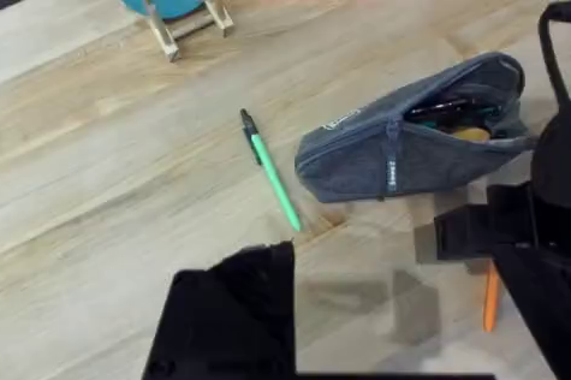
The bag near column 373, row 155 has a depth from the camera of 16.0 inches.
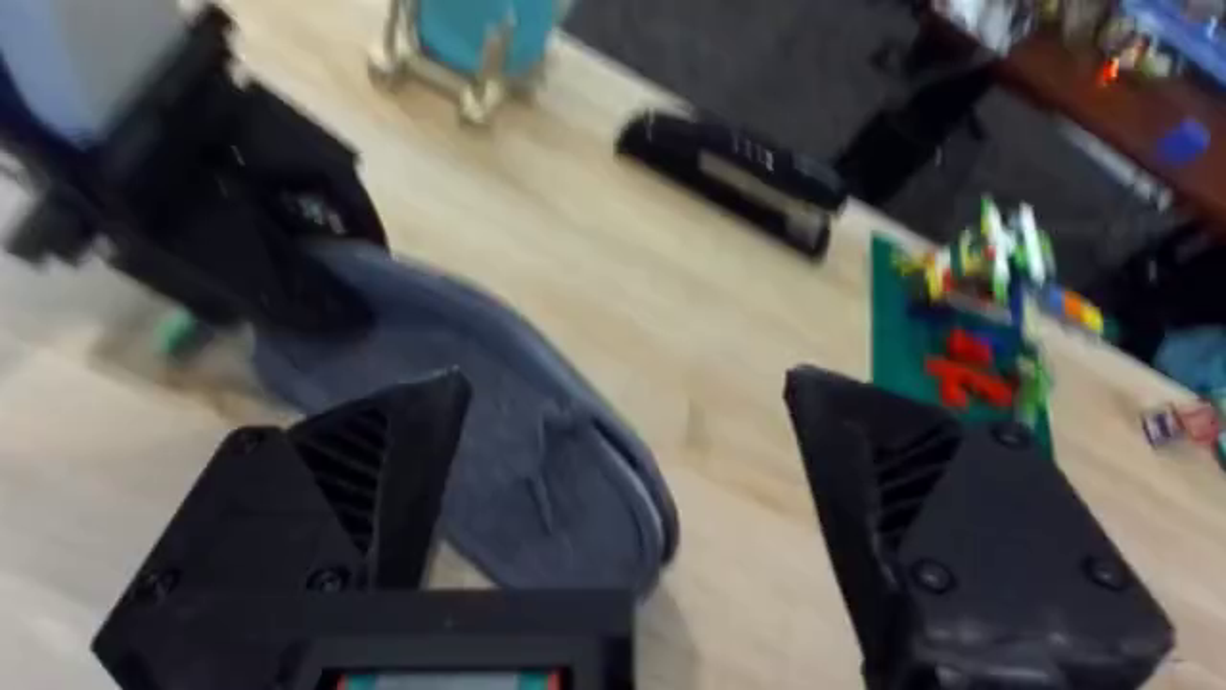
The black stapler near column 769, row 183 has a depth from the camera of 20.3 inches.
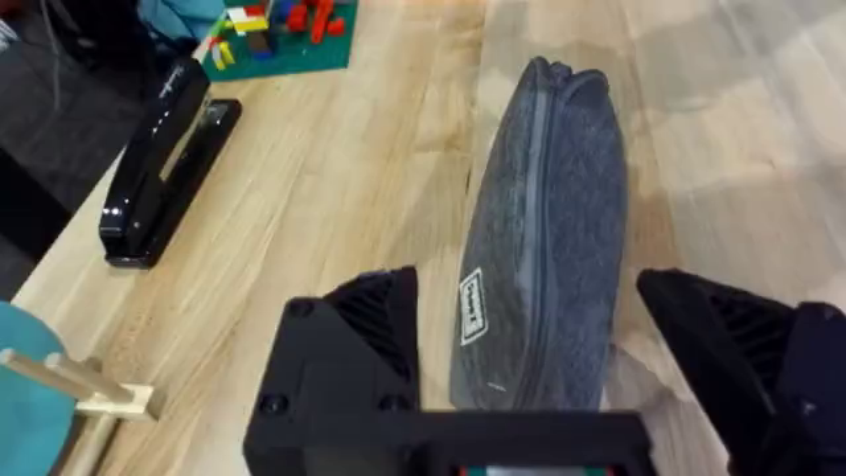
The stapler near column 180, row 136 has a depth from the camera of 15.1 inches.
